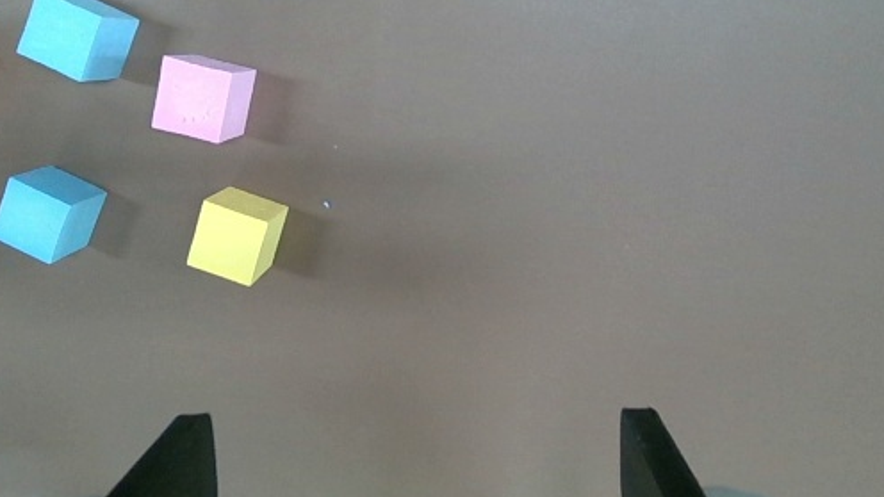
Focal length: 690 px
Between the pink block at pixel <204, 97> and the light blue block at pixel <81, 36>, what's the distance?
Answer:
about 0.11m
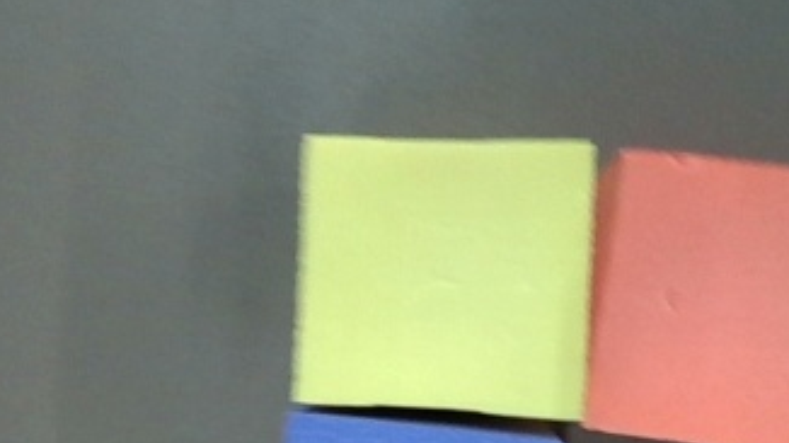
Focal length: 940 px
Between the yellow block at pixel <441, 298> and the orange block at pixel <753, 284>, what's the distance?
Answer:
about 0.06m
